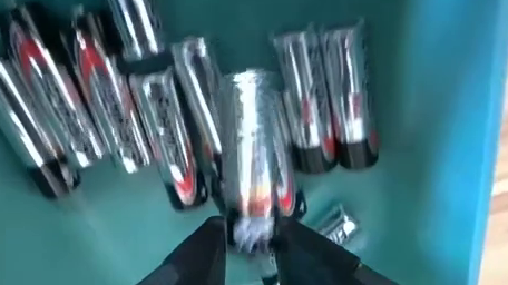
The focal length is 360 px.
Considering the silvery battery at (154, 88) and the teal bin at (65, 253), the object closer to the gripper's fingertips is the silvery battery.
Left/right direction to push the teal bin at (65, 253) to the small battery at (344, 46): right.
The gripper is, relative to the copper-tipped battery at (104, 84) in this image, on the right.
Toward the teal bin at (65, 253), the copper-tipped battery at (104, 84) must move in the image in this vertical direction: down.
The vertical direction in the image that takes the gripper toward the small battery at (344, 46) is up.
